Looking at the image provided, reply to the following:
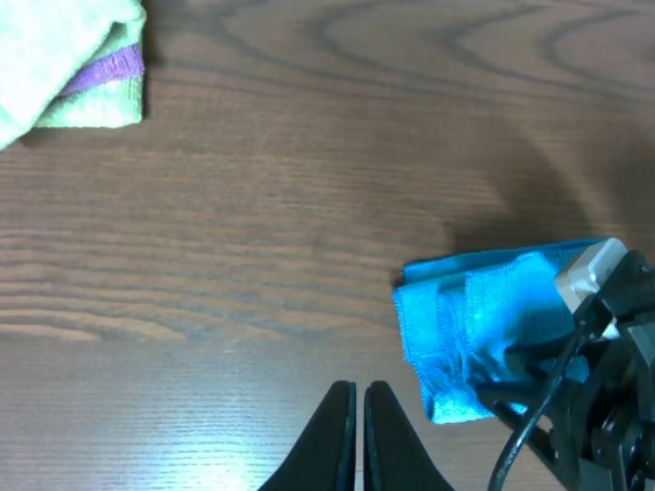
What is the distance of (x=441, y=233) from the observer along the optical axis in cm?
34.8

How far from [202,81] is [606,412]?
0.353m

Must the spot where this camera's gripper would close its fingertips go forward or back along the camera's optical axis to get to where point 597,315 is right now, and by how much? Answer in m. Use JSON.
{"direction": "forward", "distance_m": 0.111}

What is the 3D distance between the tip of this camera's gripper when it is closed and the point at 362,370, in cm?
24.5

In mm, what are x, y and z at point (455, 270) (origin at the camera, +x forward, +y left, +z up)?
(333, -98, -19)

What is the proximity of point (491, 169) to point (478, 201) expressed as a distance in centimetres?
3.0

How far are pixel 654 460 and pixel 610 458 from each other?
0.027m

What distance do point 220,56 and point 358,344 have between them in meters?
0.253

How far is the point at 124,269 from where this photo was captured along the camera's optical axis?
336mm

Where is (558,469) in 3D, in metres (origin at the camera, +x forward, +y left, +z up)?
(0.231, -0.126, -0.122)

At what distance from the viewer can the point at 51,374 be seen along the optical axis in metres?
0.324

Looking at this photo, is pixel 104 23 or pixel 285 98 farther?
pixel 285 98

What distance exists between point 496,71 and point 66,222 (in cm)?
36.4

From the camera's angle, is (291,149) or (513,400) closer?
(513,400)

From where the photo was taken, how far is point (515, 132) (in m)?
0.363

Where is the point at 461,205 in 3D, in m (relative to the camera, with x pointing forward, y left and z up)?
(0.352, -0.109, 0.033)

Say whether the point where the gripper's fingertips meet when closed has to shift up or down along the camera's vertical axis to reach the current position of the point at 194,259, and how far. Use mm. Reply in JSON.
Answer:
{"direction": "up", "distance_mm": 23}

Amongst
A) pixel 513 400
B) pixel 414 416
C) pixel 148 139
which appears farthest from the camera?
pixel 148 139

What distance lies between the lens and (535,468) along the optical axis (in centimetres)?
32.5

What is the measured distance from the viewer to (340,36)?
0.369 meters

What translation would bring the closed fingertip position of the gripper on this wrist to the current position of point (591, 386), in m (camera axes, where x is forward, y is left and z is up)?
(0.122, -0.130, -0.039)

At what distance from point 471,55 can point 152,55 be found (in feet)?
0.863

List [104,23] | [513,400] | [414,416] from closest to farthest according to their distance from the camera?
[513,400], [104,23], [414,416]

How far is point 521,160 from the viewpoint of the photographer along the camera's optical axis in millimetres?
360

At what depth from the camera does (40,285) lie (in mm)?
332

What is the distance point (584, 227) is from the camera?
0.354 meters
